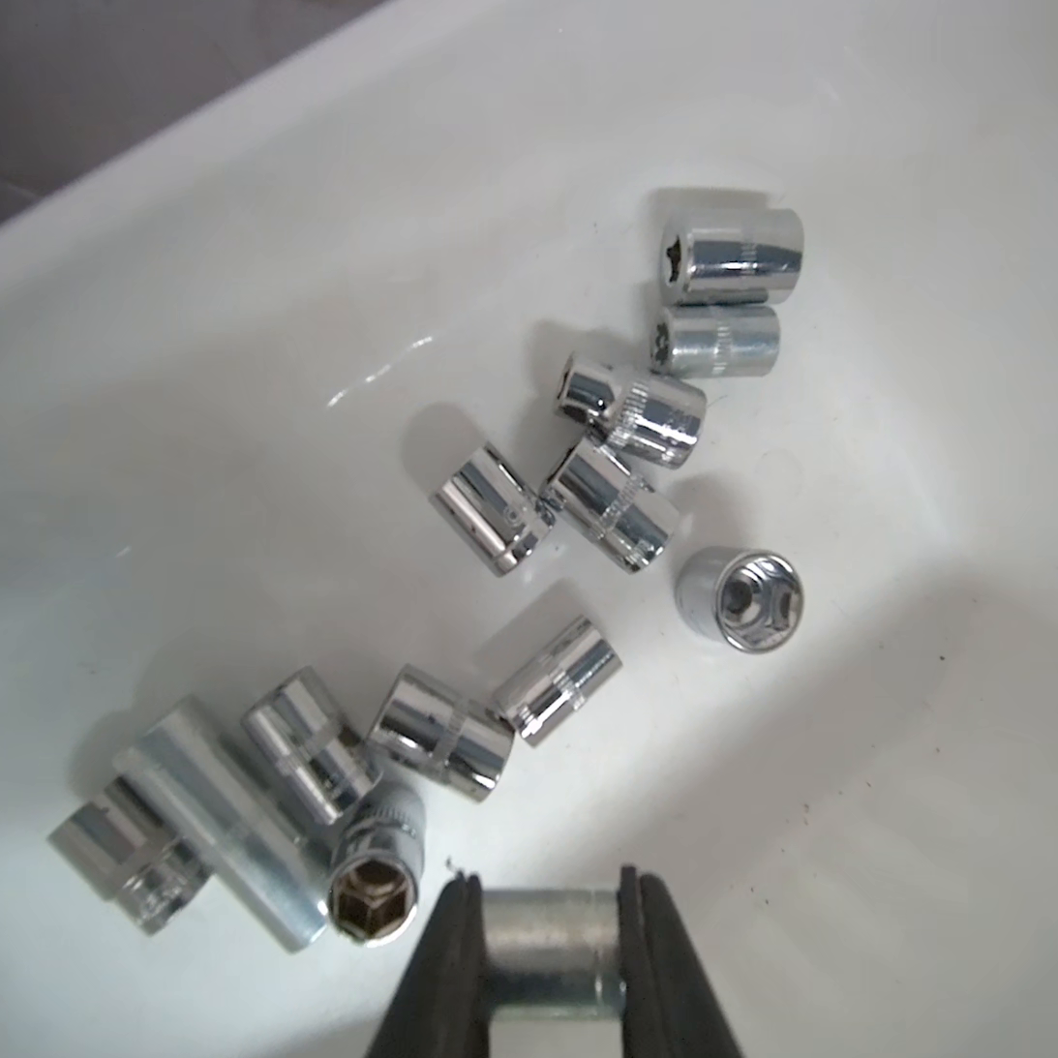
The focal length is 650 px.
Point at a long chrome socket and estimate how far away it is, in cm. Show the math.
Position in the image: (181, 770)
Edge pixels: (149, 730), (325, 925)
Size in pixels = sqrt((325 - 149)^2 + (925 - 730)^2) = 263 px
Actual size: about 4.7 cm
Distance from the camera = focal length * actual size / size in pixels = 650 * 4.7 / 263 = 11.6 cm
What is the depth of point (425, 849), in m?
0.136
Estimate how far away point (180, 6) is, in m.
0.123
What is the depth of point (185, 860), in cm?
12.0
